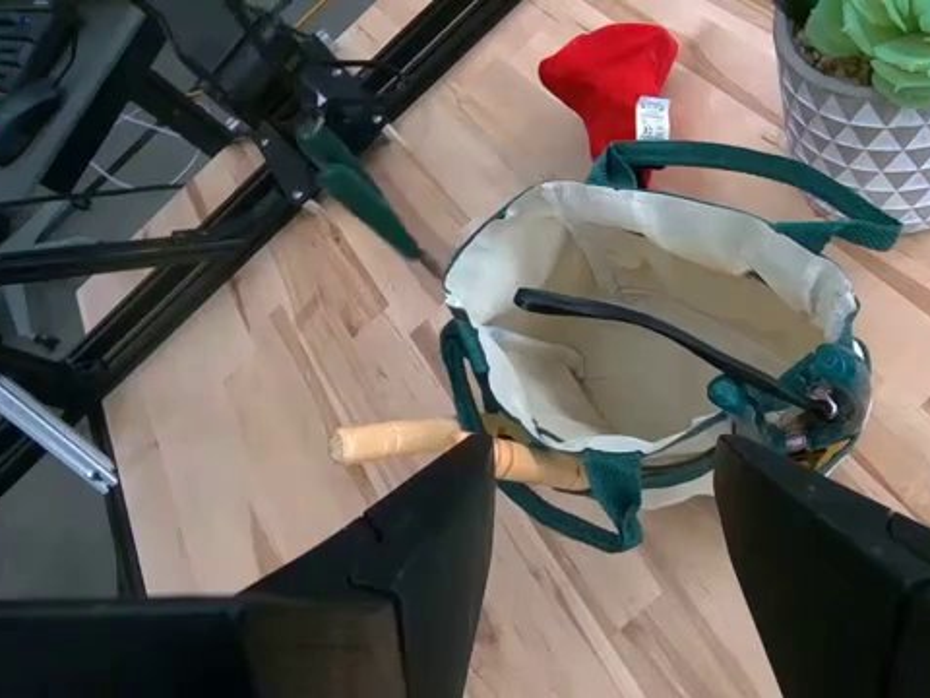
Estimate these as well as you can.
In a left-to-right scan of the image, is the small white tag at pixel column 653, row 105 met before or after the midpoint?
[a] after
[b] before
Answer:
a
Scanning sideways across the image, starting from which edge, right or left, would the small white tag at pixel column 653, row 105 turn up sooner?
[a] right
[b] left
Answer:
a
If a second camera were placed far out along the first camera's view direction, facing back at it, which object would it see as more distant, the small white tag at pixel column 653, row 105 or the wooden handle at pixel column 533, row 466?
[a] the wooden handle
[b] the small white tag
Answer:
a
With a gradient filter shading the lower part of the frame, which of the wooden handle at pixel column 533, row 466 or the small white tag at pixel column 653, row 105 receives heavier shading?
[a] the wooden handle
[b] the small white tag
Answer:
a
